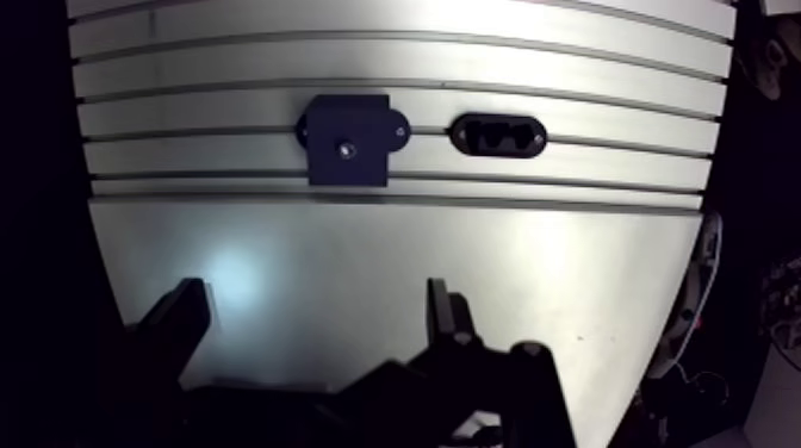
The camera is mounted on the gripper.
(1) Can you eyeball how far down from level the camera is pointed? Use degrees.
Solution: 67 deg
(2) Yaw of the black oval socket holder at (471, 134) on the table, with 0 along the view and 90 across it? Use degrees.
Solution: 89 deg
